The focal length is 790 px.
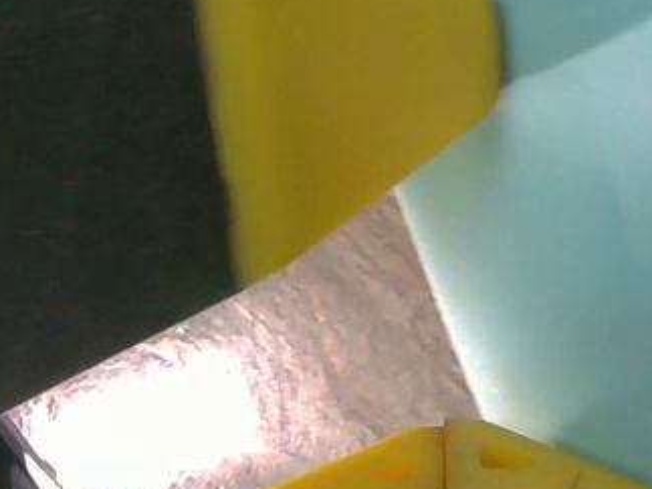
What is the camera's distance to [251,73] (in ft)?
0.225

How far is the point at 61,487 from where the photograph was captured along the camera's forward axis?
0.860ft

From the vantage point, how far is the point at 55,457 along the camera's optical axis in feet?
0.851

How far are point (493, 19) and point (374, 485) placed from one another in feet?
0.171

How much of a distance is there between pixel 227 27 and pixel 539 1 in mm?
38

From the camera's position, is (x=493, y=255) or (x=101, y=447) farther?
(x=101, y=447)

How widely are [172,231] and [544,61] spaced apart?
0.046 metres

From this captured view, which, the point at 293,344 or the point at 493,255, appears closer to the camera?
the point at 493,255

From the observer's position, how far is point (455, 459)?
8.1 centimetres

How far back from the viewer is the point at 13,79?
0.221ft

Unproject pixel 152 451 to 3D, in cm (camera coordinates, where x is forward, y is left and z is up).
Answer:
(20.2, 4.1, -4.9)

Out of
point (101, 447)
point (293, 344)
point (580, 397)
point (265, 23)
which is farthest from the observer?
point (101, 447)

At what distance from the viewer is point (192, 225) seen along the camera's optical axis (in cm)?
7.2

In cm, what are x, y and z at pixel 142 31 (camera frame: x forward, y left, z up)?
(6.7, 1.5, 1.8)

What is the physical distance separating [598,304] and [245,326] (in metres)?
0.078

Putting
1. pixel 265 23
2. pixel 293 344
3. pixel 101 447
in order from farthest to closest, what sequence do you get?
pixel 101 447 > pixel 293 344 > pixel 265 23

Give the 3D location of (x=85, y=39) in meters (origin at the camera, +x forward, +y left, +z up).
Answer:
(0.067, 0.020, 0.017)

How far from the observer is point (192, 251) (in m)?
0.073

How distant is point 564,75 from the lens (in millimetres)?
86

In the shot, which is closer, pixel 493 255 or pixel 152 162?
pixel 152 162

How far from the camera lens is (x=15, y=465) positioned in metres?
0.294

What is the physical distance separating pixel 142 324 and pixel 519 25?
2.07 inches
